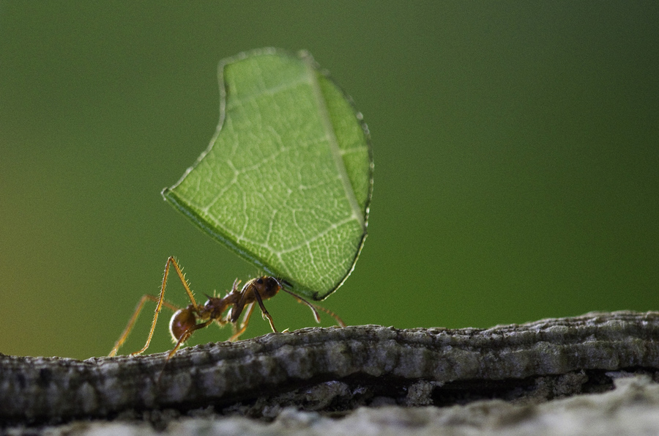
Side to side, the width of the green leaf fragment is about 1.3 centimetres.
